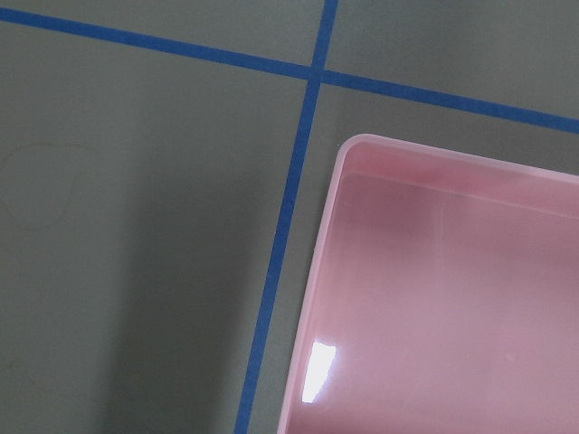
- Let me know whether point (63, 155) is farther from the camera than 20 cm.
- yes
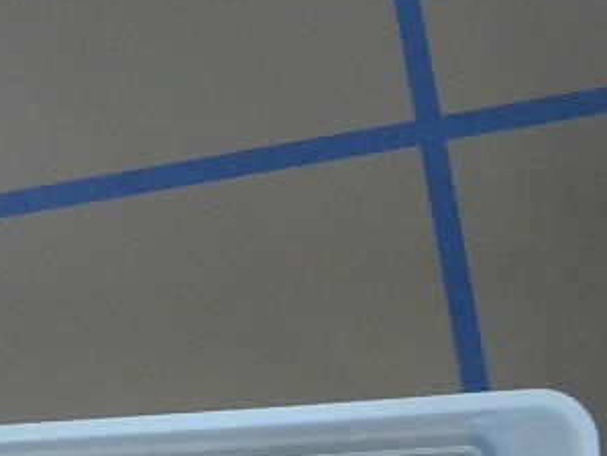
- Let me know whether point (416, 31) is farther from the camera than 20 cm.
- yes
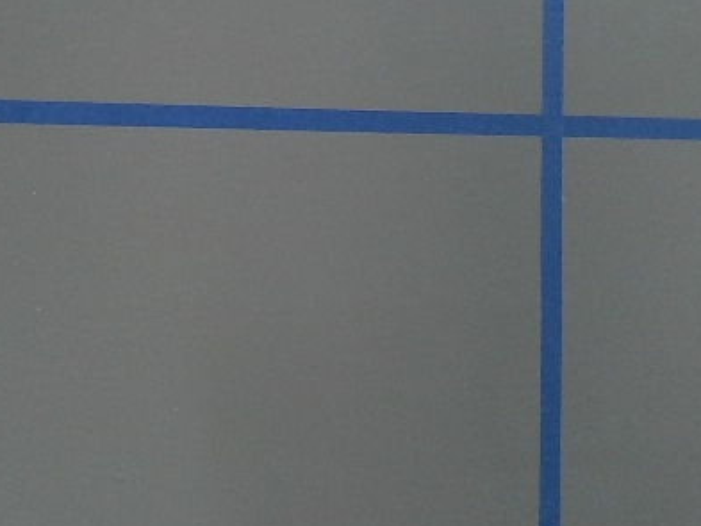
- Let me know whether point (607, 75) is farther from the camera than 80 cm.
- no
